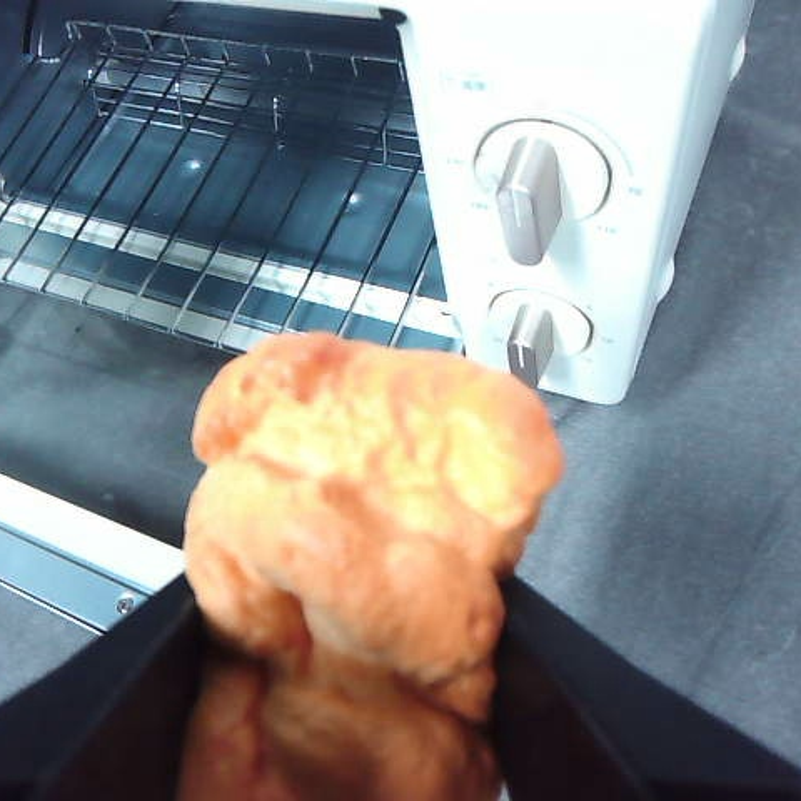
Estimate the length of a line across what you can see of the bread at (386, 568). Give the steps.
Real size ≈ 4.3 cm
Endpoints: (187, 566), (511, 570)
Size in pixels = sqrt((511 - 187)^2 + (570 - 566)^2) = 324 px
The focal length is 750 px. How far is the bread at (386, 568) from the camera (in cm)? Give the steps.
Depth = focal length * real size / size in pixels = 750 * 4.3 / 324 = 10.0 cm
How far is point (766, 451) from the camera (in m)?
0.306
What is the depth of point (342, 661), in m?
0.092
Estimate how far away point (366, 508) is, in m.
0.094
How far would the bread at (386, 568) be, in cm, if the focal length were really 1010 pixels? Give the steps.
Depth = focal length * real size / size in pixels = 1010 * 4.3 / 324 = 13.4 cm
